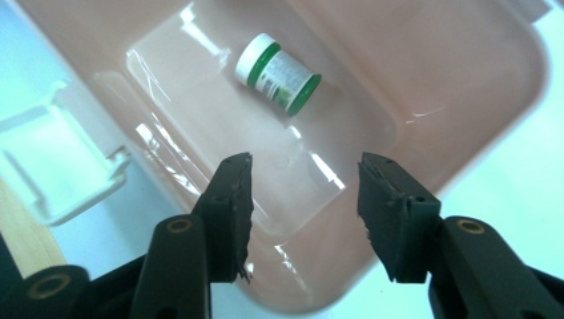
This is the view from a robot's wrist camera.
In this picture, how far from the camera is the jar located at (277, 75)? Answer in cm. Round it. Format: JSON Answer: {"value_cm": 21}
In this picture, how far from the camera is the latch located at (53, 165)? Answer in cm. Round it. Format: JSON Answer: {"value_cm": 23}
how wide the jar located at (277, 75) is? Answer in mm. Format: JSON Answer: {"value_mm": 34}
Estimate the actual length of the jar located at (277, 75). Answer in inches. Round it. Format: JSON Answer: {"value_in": 2}
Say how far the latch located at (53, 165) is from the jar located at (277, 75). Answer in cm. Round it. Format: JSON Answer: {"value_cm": 19}
